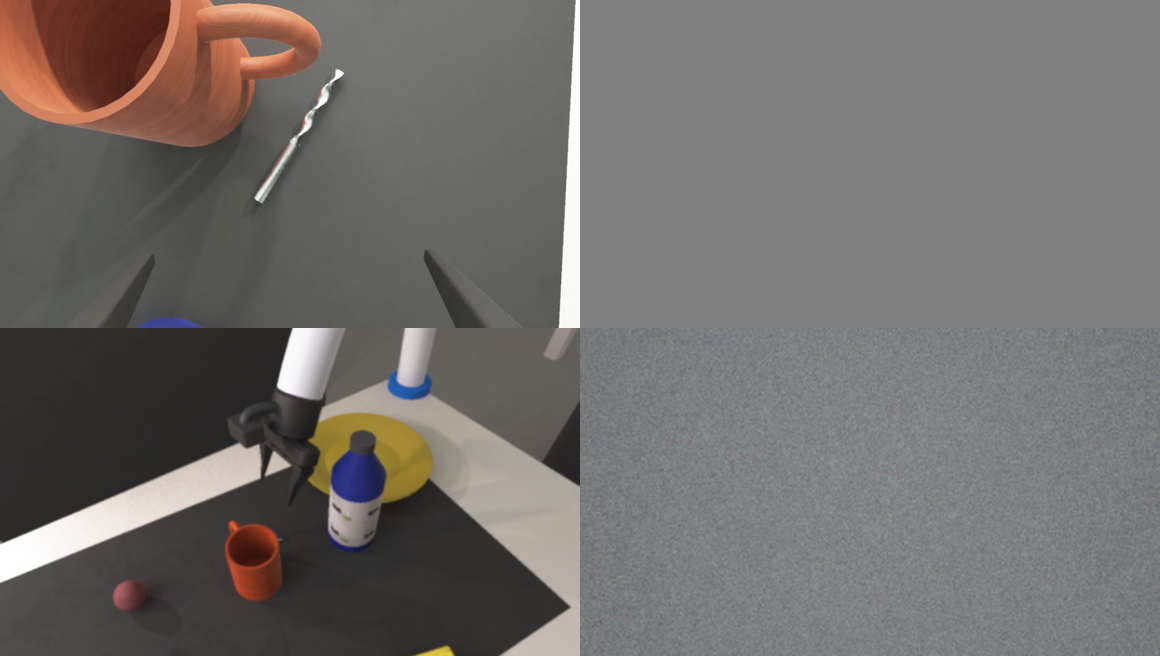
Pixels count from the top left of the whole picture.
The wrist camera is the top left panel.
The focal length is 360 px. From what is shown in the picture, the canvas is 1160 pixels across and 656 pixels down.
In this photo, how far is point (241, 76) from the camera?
0.518ft

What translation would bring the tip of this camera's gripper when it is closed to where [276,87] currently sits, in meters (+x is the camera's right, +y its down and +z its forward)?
(-0.007, -0.063, 0.083)

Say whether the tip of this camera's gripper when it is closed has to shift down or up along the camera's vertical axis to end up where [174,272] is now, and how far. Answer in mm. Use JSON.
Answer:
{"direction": "down", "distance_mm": 31}

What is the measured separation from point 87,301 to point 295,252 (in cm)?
11.6

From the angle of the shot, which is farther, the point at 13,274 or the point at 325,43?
the point at 13,274

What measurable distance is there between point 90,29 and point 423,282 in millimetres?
184

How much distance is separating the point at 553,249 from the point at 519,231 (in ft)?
0.050

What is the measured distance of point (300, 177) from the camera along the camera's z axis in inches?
6.88

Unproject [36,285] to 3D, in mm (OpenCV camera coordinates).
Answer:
(-139, 67, 196)

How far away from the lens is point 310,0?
17.7 cm

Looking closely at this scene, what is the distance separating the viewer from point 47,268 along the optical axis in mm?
195

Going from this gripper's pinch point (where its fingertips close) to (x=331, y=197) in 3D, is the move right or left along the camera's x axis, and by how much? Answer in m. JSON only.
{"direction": "right", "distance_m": 0.020}

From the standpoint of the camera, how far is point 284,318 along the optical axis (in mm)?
174

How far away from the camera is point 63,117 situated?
4.12 inches

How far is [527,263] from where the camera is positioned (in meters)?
0.157

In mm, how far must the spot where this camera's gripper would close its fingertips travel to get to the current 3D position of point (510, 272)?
119

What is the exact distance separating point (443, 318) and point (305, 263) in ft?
0.220

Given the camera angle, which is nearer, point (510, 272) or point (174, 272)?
point (510, 272)

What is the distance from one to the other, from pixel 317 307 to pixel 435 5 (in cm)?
15.4

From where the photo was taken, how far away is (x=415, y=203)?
0.166 meters

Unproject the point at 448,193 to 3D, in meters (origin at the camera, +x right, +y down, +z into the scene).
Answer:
(0.073, 0.014, 0.164)

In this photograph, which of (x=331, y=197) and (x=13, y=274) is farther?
(x=13, y=274)

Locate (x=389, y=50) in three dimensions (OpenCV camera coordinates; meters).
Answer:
(0.047, -0.054, 0.170)

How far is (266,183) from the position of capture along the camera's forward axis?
171 mm

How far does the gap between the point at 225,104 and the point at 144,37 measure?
66 millimetres
